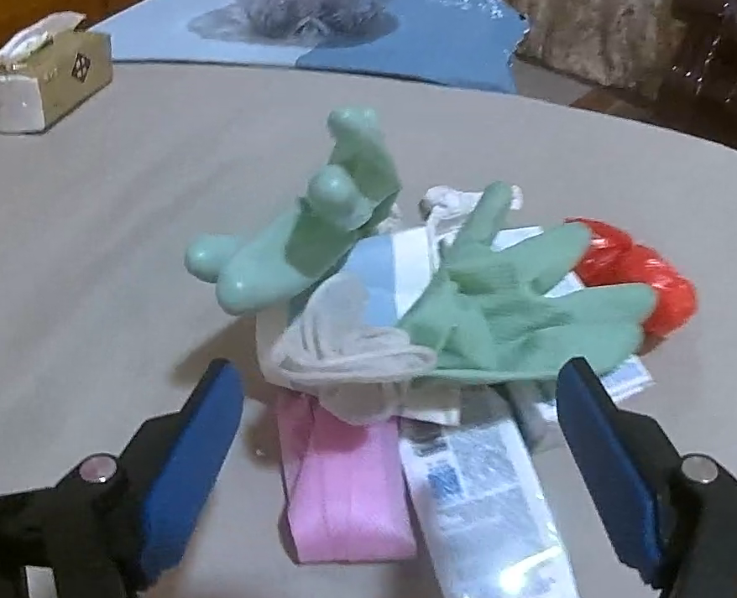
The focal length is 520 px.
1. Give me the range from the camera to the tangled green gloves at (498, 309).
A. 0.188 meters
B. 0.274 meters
A.
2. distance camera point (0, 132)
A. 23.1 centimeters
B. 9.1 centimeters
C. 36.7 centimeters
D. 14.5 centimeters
C.
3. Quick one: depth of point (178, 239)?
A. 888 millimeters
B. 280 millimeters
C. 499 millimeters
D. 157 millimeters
B.
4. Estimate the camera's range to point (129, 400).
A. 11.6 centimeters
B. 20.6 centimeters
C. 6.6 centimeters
B.
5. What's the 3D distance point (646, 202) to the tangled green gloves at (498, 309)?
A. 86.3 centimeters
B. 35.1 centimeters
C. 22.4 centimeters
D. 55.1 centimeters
C.
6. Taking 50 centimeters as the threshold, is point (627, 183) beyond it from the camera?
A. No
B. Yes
A.
